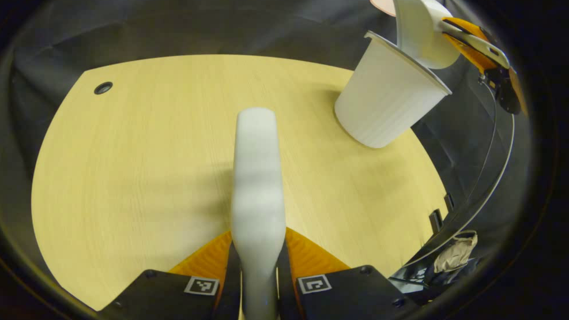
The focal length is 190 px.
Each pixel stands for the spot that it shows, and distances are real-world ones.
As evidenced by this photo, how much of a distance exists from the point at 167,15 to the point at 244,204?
0.508m

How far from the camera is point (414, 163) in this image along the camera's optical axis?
46.2cm

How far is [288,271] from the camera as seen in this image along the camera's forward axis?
0.291 ft

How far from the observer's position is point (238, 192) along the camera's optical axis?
11.9 centimetres

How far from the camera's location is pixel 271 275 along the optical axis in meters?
0.101

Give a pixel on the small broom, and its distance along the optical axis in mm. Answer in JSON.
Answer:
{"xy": [257, 183], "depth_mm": 121}

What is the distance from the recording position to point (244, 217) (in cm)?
11.1

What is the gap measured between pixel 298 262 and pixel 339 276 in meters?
0.032

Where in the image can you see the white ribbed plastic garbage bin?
[386, 100]

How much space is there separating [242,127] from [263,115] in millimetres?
22

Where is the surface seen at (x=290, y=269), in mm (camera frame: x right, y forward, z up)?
(6, 91, -73)

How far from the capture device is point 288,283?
0.252ft

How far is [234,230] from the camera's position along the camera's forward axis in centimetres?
11.0

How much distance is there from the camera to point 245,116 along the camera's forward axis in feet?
0.479

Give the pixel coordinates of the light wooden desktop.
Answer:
(147,155)

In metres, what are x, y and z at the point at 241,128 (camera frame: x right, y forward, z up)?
(-0.034, 0.141, 0.028)
